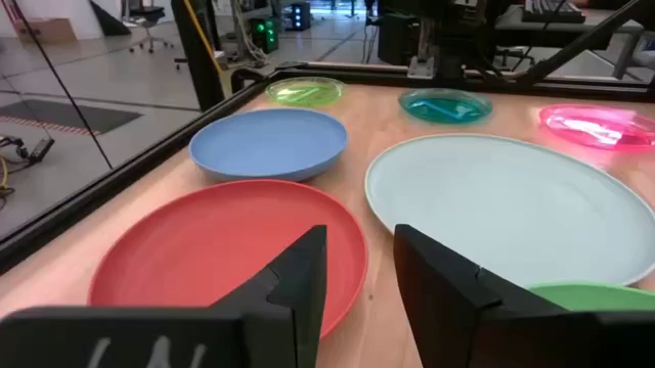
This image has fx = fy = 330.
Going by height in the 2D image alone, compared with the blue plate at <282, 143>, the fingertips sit lower.
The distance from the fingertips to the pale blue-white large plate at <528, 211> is 281 millimetres.
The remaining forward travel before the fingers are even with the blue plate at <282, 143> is 353 millimetres.
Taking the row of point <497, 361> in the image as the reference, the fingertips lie above it.
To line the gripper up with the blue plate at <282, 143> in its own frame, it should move 77 millimetres left and 44 millimetres down.
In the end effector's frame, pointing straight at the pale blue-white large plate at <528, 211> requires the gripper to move down.
